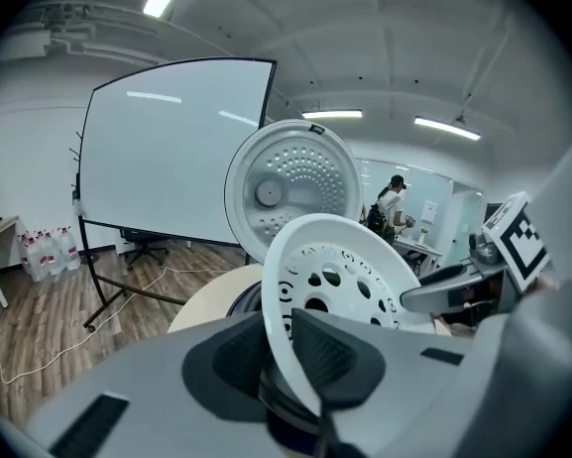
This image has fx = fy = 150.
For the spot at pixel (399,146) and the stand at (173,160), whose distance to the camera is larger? The spot at pixel (399,146) is more distant.
